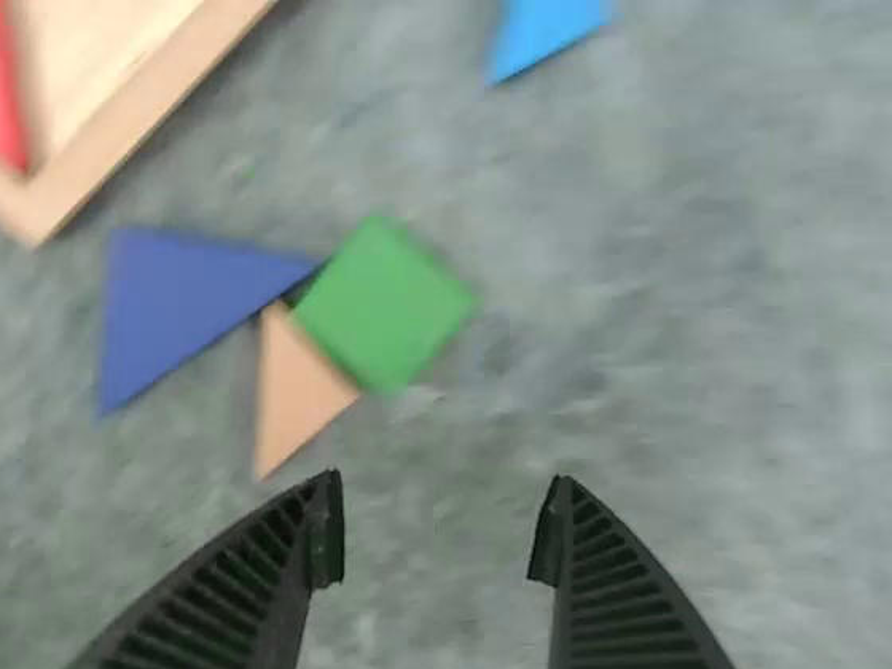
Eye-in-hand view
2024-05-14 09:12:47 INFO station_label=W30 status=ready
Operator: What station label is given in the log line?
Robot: The station label is W30.
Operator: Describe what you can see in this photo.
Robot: Several flat, coloured pieces lie on a mottled grey-green surface, including a green square and dark blue and orange-tan triangles grouped together. A lighter blue piece is partly in view at the top, and the corner of a wooden tray with something red inside is at the top left. The two black, ribbed fingers of a gripper reach in from the bottom edge.
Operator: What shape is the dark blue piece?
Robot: The dark blue piece is a triangle.
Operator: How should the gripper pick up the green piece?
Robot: Grip it gently by two opposite sides, taking care not to knock the pieces touching or lying close to it.
